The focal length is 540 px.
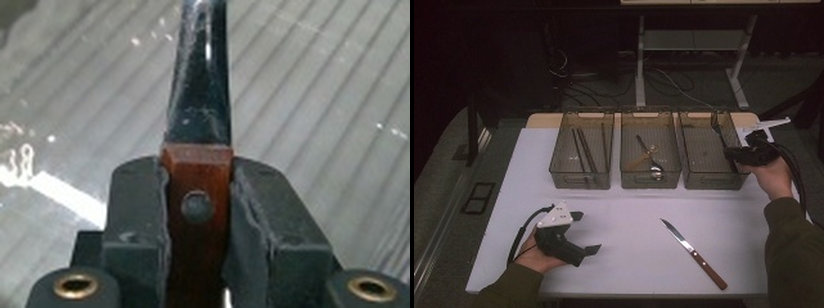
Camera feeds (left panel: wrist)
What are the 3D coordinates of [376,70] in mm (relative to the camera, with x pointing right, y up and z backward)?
(68, 33, -228)

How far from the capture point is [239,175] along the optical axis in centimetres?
9.3

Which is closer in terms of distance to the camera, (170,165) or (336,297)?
(336,297)

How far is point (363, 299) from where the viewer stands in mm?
68

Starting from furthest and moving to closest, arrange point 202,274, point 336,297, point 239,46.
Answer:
point 239,46 → point 202,274 → point 336,297

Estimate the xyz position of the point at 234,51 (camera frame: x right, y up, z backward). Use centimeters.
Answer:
(1.1, 4.3, -22.7)

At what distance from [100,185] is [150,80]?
0.050 m

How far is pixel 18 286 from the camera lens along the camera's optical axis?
17.1 centimetres

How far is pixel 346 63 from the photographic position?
0.228 m

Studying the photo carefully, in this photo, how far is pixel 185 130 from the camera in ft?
0.311

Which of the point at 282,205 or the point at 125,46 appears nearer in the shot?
the point at 282,205

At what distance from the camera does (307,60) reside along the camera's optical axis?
227 mm

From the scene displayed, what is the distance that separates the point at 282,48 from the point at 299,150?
49mm

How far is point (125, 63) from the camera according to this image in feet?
0.721

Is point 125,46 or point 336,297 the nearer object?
point 336,297

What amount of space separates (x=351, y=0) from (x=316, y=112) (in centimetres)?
6.4

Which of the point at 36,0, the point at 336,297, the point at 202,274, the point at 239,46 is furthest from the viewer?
the point at 239,46

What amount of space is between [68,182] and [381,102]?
0.124 meters

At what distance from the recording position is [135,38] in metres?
0.227

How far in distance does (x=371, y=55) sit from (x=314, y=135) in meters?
0.048

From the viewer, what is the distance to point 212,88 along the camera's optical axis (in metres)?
0.095

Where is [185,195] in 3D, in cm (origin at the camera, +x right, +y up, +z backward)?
(-0.4, -0.7, -9.1)

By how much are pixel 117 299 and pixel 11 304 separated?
11.9cm
